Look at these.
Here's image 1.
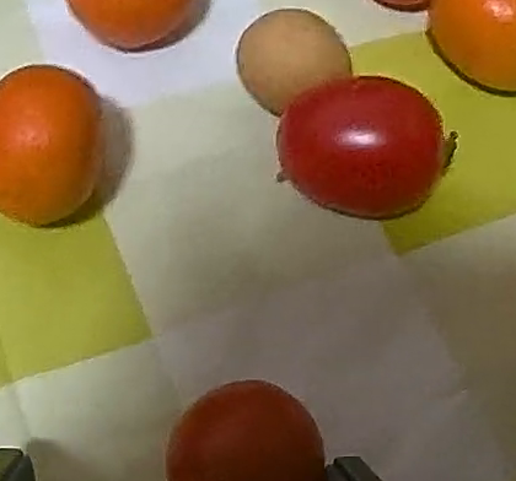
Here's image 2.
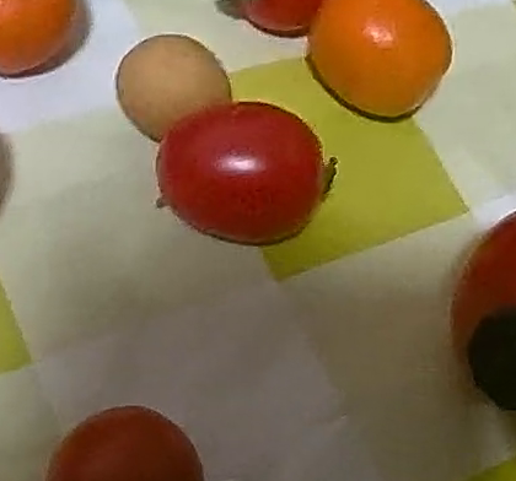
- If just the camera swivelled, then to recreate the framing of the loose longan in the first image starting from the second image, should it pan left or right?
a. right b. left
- b
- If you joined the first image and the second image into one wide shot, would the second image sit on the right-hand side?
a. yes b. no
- a
